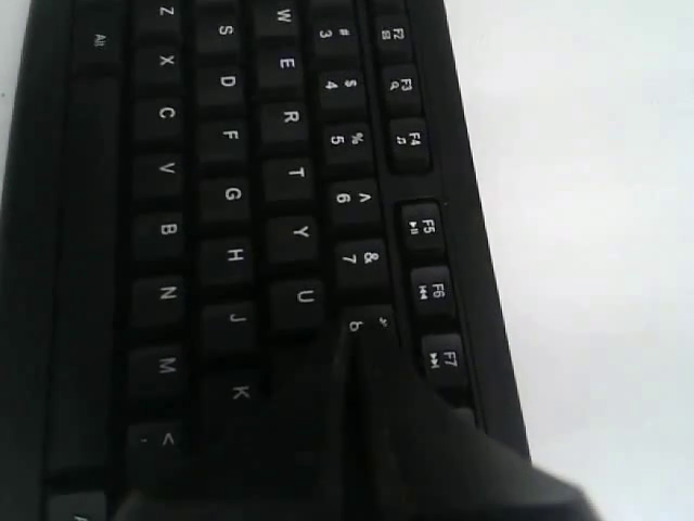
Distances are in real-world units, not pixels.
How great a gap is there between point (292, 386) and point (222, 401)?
0.207 feet

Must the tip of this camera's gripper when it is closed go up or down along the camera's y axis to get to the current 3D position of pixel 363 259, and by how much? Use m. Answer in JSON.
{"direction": "up", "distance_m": 0.028}

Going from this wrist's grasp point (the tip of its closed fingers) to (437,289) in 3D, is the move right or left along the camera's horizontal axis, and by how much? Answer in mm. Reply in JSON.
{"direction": "right", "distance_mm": 24}

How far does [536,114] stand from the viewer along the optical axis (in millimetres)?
194

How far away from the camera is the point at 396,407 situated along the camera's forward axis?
79 millimetres

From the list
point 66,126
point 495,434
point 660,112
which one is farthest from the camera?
point 660,112

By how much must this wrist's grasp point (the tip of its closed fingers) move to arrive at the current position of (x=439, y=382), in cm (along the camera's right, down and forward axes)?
(2.3, 0.4, 2.2)

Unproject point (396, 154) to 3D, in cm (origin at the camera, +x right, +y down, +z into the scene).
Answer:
(1.5, -2.6, 16.3)

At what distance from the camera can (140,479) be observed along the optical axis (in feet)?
0.442

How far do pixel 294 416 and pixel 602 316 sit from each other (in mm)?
132

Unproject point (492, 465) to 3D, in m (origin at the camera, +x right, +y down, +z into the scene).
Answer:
(0.017, 0.026, 0.062)

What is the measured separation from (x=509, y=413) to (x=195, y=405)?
0.272 ft

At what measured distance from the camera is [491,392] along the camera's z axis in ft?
0.473

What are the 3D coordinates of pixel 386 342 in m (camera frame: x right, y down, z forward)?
(0.008, 0.020, 0.104)

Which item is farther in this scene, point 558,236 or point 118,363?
point 558,236

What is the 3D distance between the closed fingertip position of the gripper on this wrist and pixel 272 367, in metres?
0.032

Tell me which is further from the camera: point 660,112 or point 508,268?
point 660,112

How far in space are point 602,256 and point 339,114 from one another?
9.9cm

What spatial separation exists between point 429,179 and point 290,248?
4.8 cm

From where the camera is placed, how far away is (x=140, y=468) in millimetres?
136

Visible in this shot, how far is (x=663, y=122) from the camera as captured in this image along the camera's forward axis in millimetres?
195

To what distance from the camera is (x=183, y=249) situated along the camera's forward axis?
154 millimetres

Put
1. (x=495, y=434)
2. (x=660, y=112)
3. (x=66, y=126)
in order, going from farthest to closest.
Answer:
(x=660, y=112)
(x=66, y=126)
(x=495, y=434)

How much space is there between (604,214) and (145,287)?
149 mm

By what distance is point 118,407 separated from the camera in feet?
0.462

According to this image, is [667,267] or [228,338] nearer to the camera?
[228,338]

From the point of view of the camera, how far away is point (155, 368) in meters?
0.143
